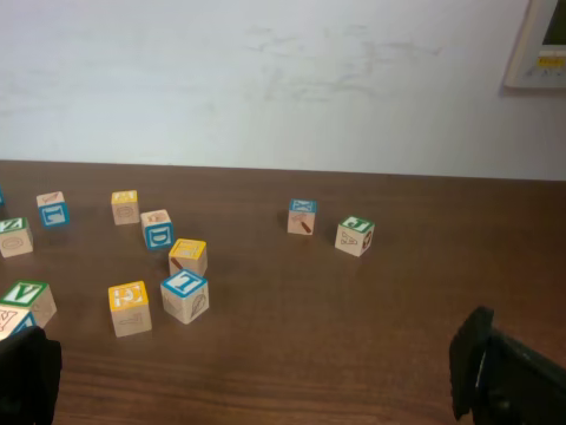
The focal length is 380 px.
Check whether the width of the wooden cube at (127, 295) is under 7 cm. (Y/N)
Y
Say the depth of the wooden cube at (127, 295). Report lengths in centimetres.
32.4
